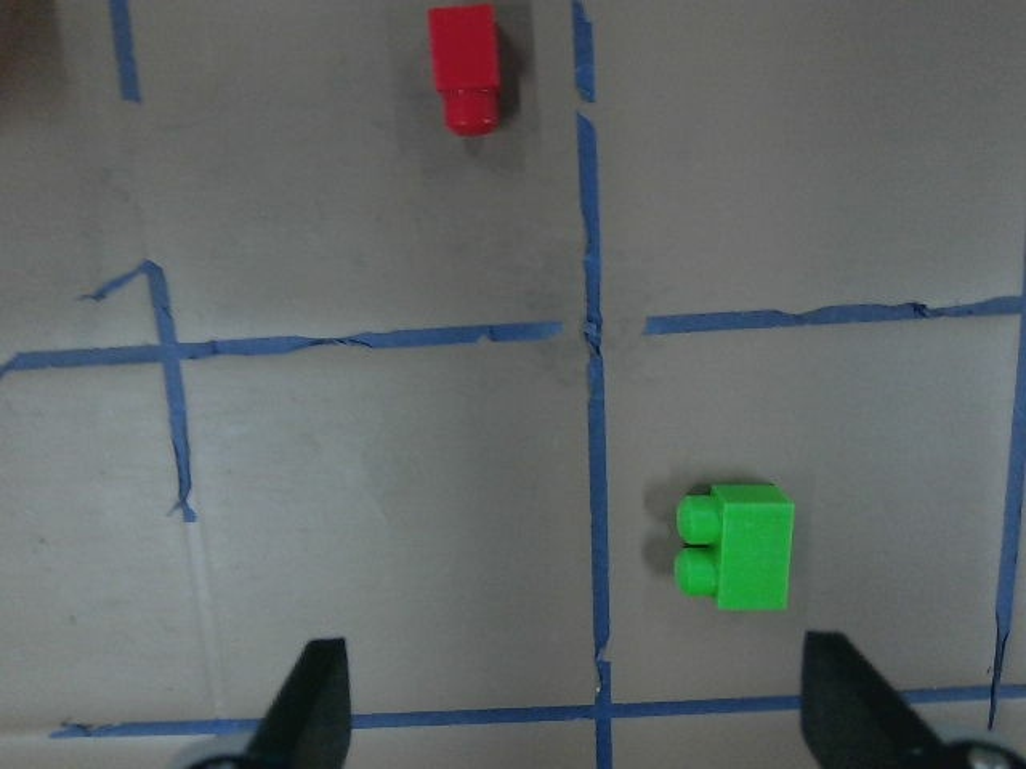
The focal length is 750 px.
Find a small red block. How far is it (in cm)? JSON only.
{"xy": [465, 39], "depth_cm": 35.3}
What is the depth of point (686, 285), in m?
0.408
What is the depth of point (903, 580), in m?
0.441
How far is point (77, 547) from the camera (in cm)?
44.5
